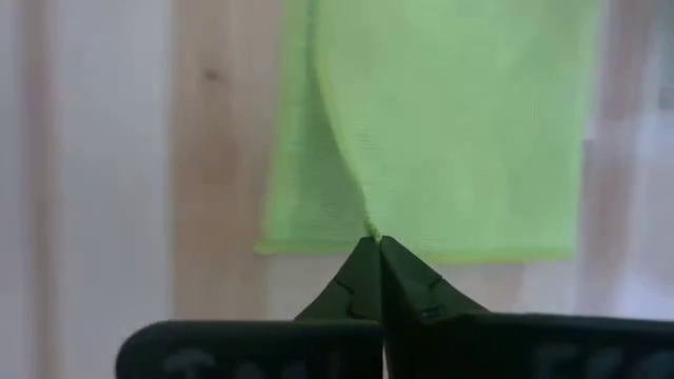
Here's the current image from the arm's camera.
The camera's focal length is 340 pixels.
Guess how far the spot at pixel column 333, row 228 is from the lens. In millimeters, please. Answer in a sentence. It's 150 mm away.
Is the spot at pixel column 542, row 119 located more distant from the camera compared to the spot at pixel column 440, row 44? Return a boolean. true
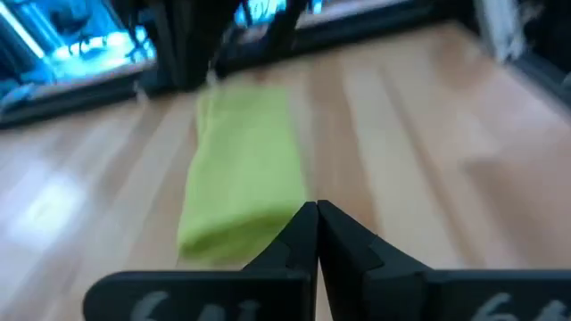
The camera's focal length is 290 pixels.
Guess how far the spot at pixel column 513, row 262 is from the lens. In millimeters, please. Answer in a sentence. It's 130 mm away.
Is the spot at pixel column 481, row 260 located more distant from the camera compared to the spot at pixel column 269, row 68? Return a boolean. false
